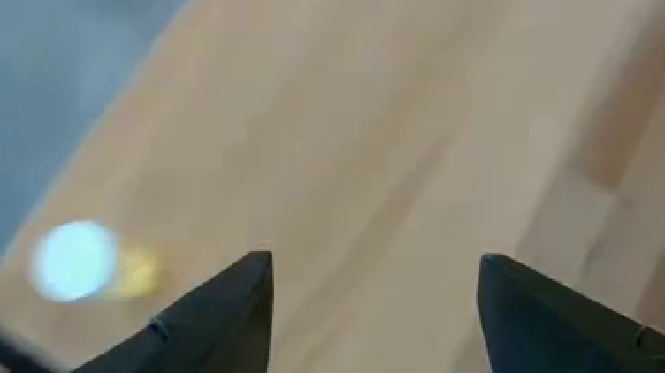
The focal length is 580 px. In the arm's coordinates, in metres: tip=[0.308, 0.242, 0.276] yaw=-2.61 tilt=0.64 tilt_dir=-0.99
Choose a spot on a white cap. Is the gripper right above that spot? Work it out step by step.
White cap: pixel (76, 250)
Spot straight below the gripper: (371, 322)
Error right in the image ≈ -0.103 m
Error up in the image ≈ 0.021 m
Image right, in the arm's axes = (cos(yaw), sin(yaw)) = (cos(-2.61), sin(-2.61)) = (-0.862, -0.507)
Image up, in the arm's axes = (-sin(yaw), cos(yaw)) = (0.507, -0.862)
Move = error right × image right + error up × image up = -0.103 × (-0.862, -0.507) + 0.021 × (0.507, -0.862) = (0.099, 0.034) m
Goal = tip + move = (0.308, 0.242) + (0.099, 0.034) = (0.407, 0.276) m
Distance to move = √(0.099² + 0.034²) = 0.105 m
Lined up (within 0.02 m)? 0.105 ≥ 0.02, so no
